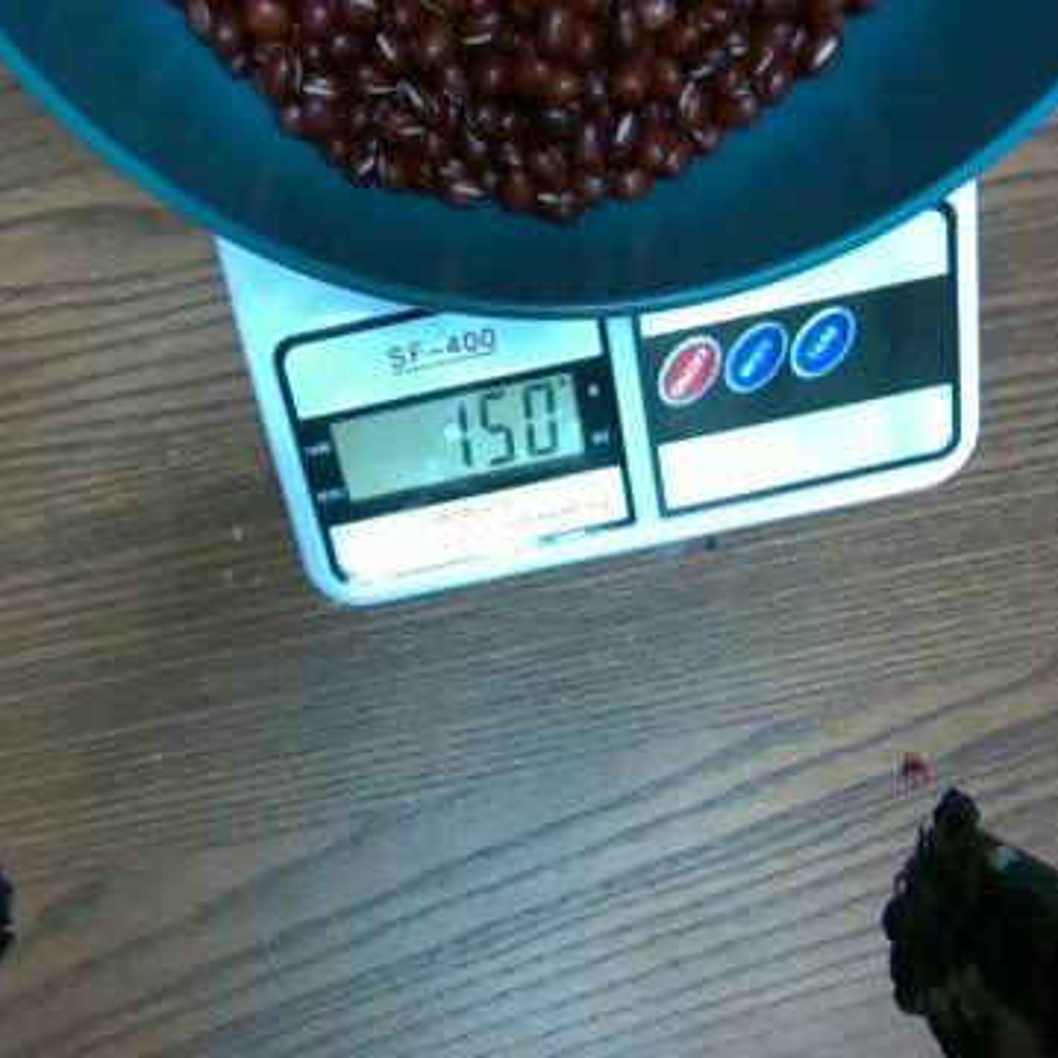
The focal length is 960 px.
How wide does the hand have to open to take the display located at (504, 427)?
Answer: Looks like 1.8 cm.
